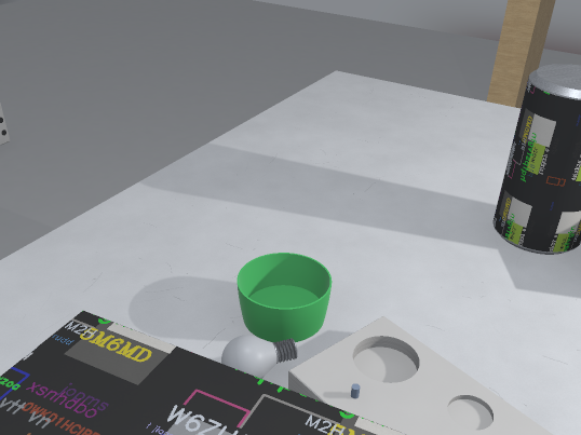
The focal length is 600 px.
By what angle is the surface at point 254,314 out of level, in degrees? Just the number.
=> 84
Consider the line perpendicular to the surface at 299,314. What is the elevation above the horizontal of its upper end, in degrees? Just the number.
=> 3
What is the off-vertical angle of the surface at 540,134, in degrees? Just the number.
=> 0
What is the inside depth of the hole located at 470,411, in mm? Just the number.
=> 3
